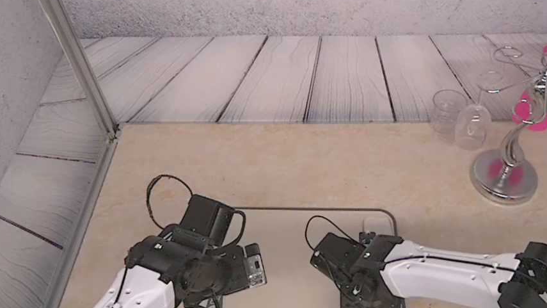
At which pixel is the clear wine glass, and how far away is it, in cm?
(472, 123), 103.7 cm
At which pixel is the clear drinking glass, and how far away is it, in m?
(444, 103), 1.219 m
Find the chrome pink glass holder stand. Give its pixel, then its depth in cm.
(497, 177), 111.8 cm
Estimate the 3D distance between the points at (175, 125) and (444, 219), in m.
0.708
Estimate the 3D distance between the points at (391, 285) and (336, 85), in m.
0.650
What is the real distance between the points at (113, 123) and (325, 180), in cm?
58.5
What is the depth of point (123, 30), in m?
1.069
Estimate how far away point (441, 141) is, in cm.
120.4
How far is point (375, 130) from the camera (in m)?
1.239
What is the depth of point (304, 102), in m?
1.226
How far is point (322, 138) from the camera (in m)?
1.218
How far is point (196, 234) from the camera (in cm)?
63.6
